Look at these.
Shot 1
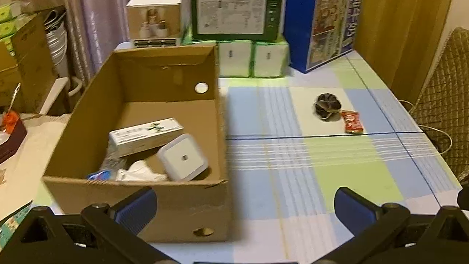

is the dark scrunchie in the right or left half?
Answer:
Right.
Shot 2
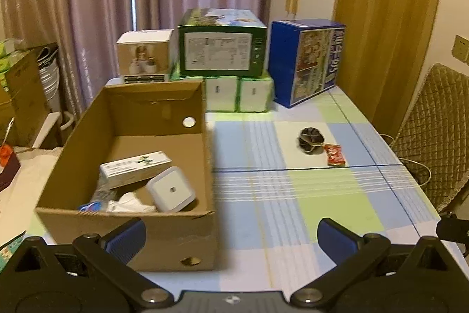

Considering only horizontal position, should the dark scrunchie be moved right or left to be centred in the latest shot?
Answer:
Left.
